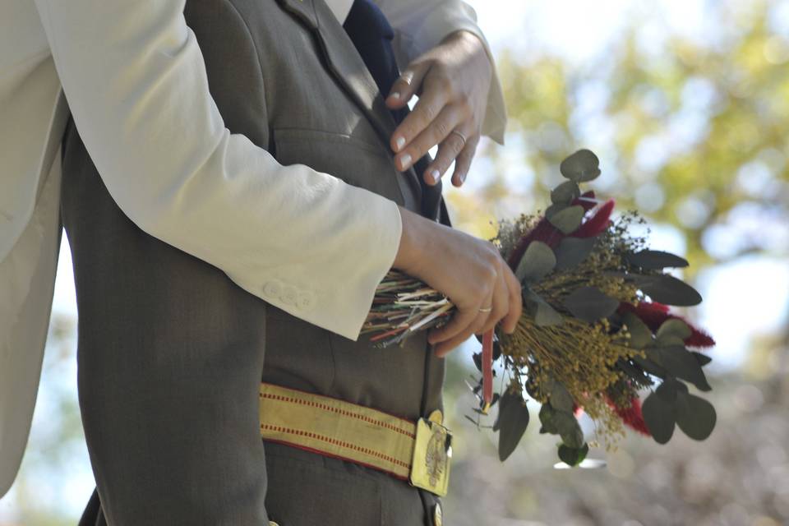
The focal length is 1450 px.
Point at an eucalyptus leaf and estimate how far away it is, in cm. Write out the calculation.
Pixel: (666, 289)
Endpoints: (625, 276), (700, 300)
Size in pixels = sqrt((700 - 625)^2 + (300 - 276)^2) = 79 px
Real size: about 8.8 cm
Distance = focal length * real size / size in pixels = 1450 * 8.8 / 79 = 161.5 cm
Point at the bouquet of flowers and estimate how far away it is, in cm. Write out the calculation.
Pixel: (577, 327)
Endpoints: (392, 270), (710, 389)
Size in pixels = sqrt((710 - 392)^2 + (389 - 270)^2) = 340 px
Real size: about 36.8 cm
Distance = focal length * real size / size in pixels = 1450 * 36.8 / 340 = 156.9 cm
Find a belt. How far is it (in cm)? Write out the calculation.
Pixel: (358, 435)
Endpoints: (260, 405), (449, 461)
Size in pixels = sqrt((449 - 260)^2 + (461 - 405)^2) = 197 px
Real size: about 18.4 cm
Distance = focal length * real size / size in pixels = 1450 * 18.4 / 197 = 135.4 cm
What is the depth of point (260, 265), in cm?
126.8
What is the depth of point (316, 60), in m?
1.406
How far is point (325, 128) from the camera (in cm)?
137.1
